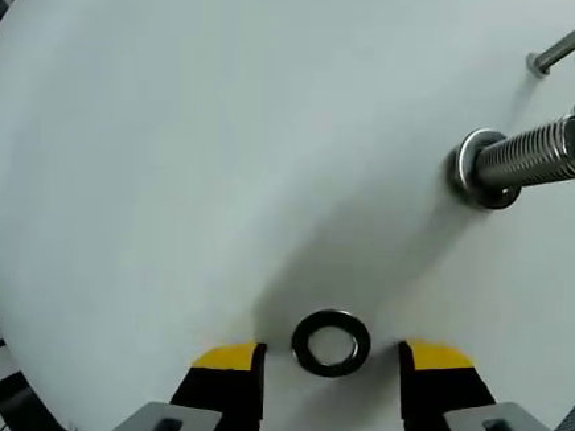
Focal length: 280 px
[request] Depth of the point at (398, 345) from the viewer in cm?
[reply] 11.1 cm
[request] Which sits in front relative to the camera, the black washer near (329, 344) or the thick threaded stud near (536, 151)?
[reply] The thick threaded stud
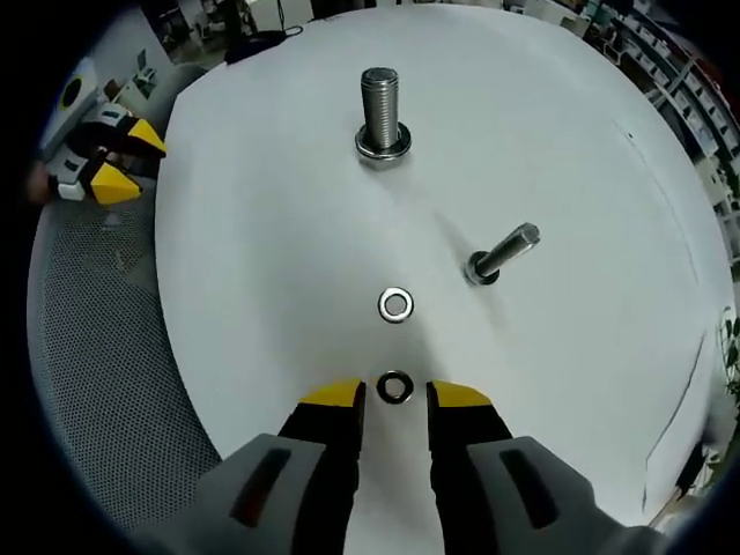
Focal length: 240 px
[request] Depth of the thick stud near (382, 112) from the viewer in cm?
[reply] 11.0 cm
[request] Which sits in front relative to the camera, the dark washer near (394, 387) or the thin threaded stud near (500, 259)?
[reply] The thin threaded stud
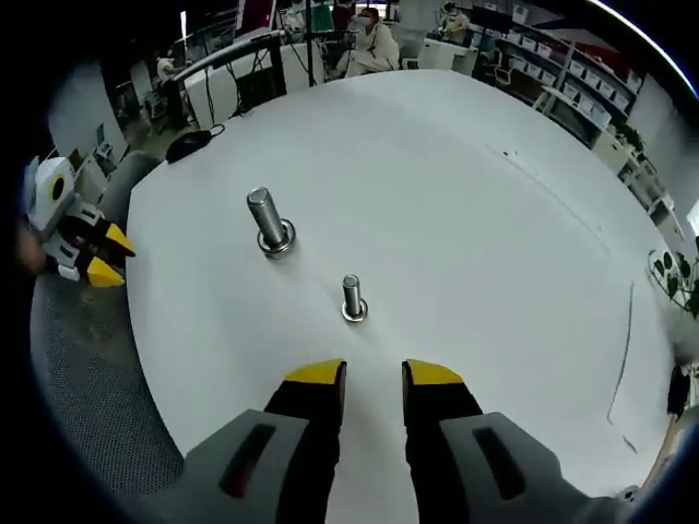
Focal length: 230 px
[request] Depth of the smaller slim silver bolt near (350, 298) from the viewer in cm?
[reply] 13.8 cm
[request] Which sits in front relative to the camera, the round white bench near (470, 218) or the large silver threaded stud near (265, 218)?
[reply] The large silver threaded stud
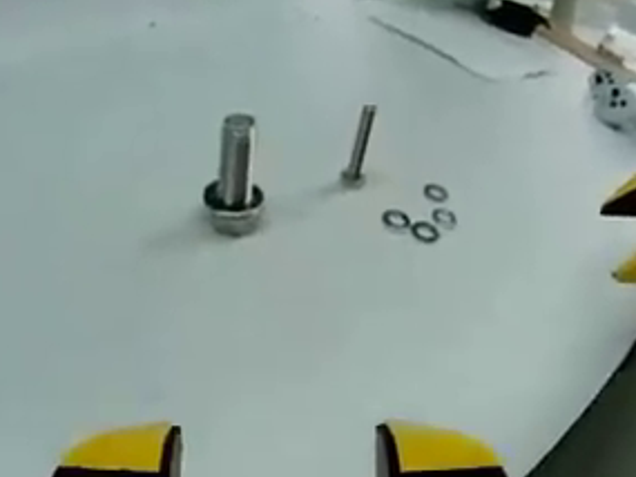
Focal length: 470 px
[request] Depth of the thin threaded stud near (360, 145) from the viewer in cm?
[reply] 30.9 cm
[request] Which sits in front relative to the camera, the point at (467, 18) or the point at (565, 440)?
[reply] The point at (565, 440)
